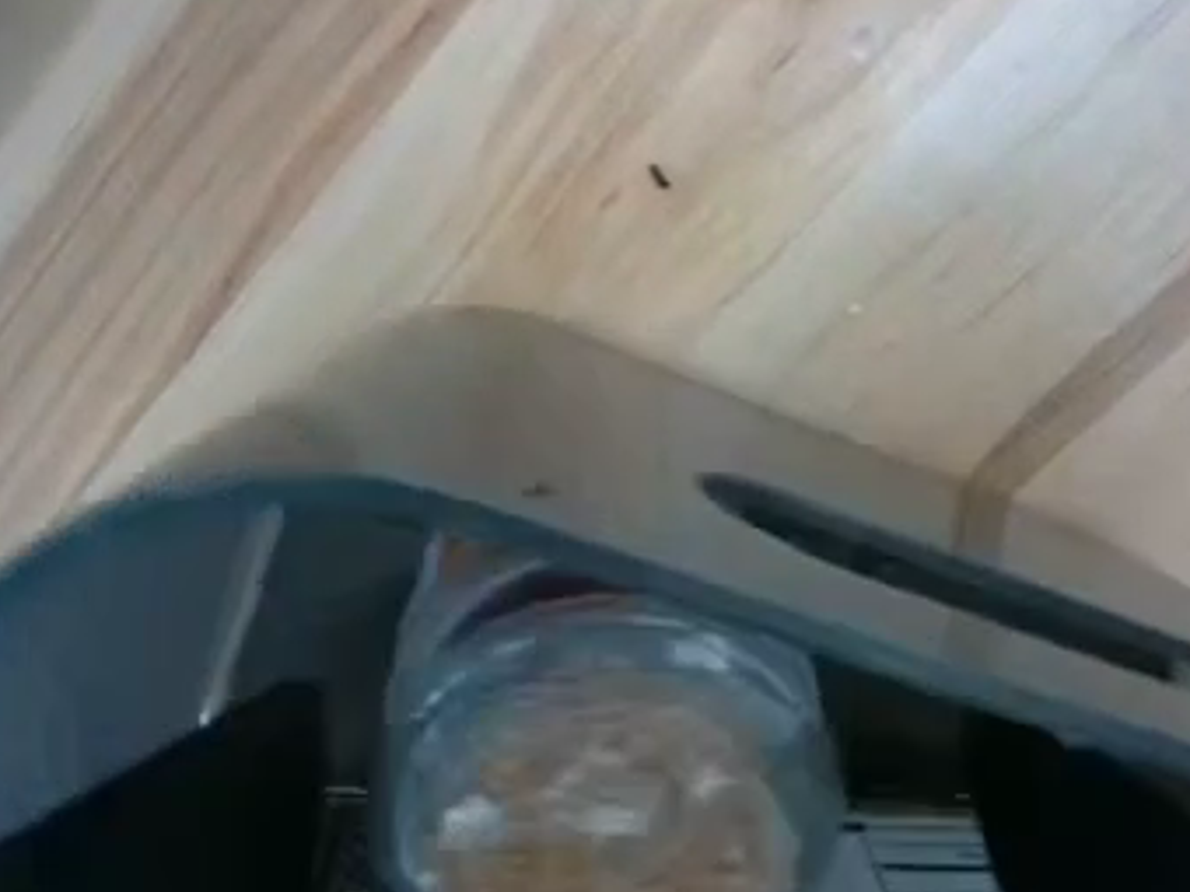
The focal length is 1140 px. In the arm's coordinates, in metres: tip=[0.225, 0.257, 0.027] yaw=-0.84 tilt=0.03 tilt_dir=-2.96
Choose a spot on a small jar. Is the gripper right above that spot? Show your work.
Small jar: at (600, 802)
Spot straight below the gripper: (650, 722)
Error right in the image ≈ -0.006 m
Error up in the image ≈ 0.010 m, after correcting for the viewing angle (in raw pixels, the point is below the landing spot)
Image right, in the arm's axes = (cos(yaw), sin(yaw)) = (cos(-0.84), sin(-0.84)) = (0.667, -0.745)
Image up, in the arm's axes = (-sin(yaw), cos(yaw)) = (0.745, 0.667)
Move = error right · image right + error up · image up = -0.006 · (0.667, -0.745) + 0.010 · (0.745, 0.667) = (0.003, 0.011) m
New position = tip + move = (0.225, 0.257) + (0.003, 0.011) = (0.228, 0.268) m
Distance to move = √(0.003² + 0.011²) = 0.011 m
Lined up (within 0.02 m)? 0.011 < 0.02, so yes
